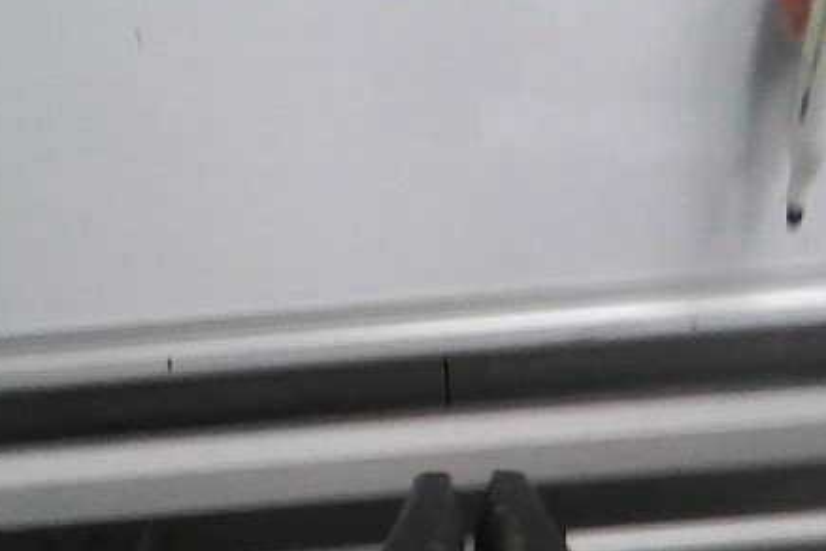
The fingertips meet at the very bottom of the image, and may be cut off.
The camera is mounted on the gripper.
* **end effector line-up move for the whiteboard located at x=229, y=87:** Left: 6 cm; up: 3 cm
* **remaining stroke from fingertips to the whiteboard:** 16 cm
